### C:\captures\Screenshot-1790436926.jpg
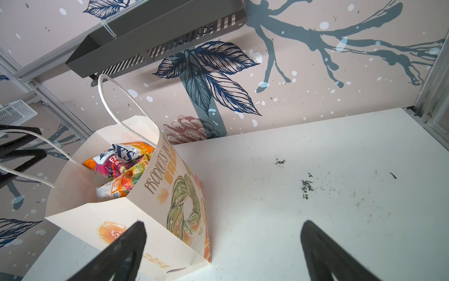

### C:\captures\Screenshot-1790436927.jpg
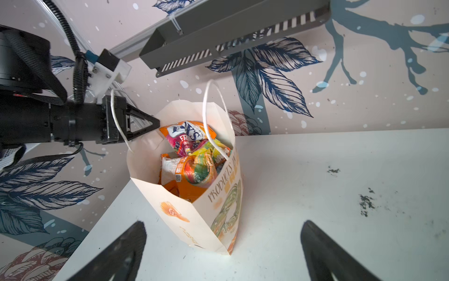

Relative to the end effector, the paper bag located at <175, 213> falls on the left.
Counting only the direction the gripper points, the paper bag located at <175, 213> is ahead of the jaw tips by 11 cm.
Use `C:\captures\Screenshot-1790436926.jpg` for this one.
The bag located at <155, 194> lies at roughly 21 cm from the camera.
